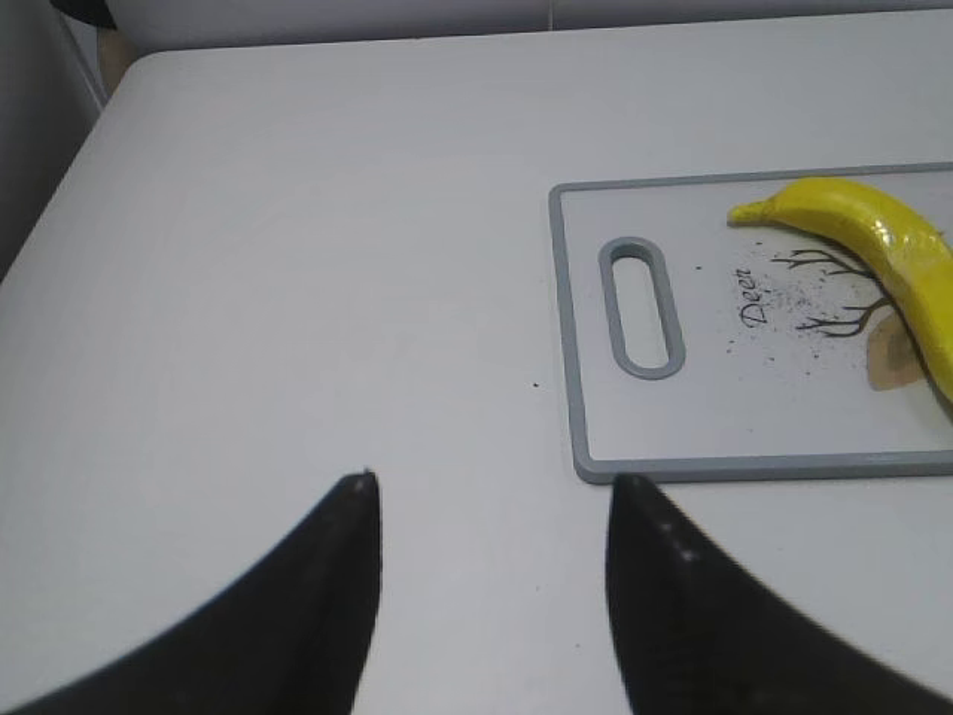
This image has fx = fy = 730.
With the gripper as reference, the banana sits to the right.
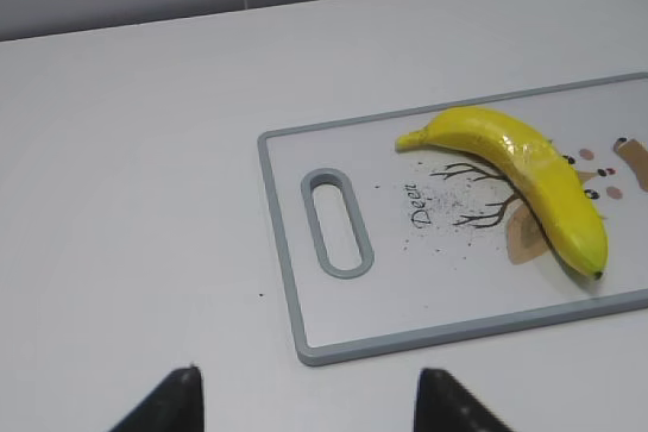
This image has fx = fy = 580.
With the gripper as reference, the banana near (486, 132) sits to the right.
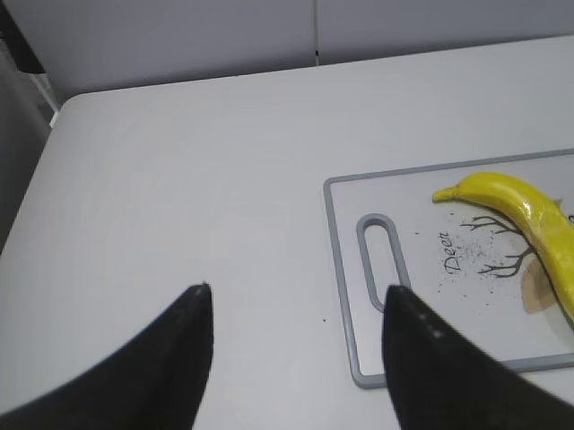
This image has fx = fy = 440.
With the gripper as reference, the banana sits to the right.
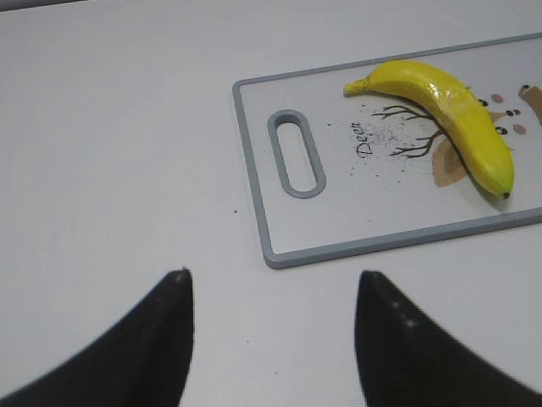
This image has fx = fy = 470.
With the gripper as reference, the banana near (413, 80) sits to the right.
